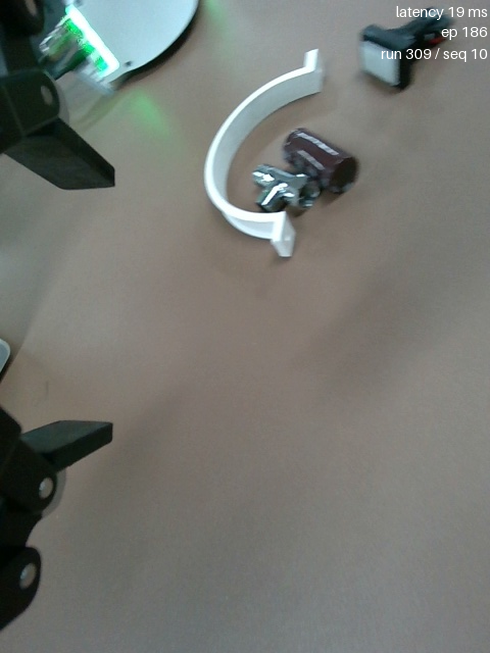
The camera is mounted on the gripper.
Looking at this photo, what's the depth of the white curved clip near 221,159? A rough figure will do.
0.37 m.
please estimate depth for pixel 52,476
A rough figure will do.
0.11 m.
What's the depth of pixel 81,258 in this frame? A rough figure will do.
0.44 m.
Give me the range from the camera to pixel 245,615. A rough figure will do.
0.23 m.
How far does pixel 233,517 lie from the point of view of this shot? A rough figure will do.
0.26 m.
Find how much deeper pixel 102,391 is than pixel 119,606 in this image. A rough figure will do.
0.08 m.
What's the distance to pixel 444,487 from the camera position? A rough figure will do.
0.21 m.
